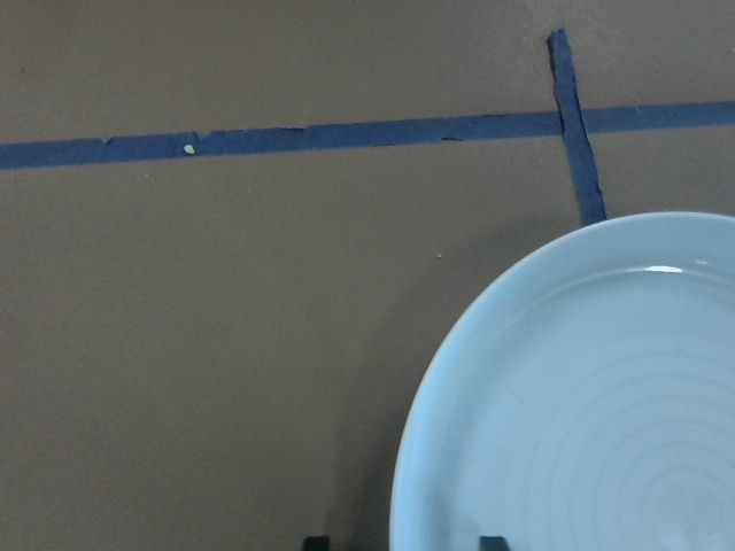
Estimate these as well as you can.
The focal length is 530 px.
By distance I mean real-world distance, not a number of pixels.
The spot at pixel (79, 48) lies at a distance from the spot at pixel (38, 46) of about 1.5 centimetres.
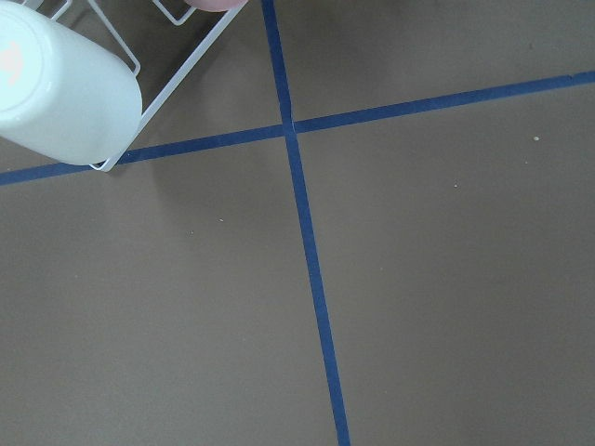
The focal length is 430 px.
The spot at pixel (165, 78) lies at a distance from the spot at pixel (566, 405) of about 43.1 centimetres.
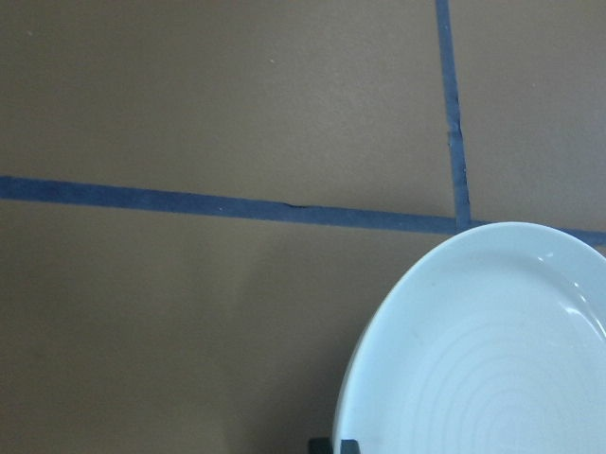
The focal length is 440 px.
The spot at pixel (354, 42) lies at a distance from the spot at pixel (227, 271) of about 14.9 centimetres.
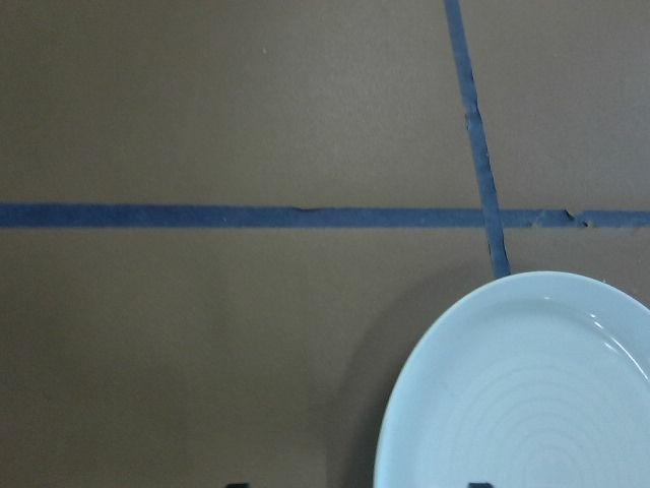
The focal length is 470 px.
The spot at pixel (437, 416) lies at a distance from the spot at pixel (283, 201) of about 11.3 centimetres.
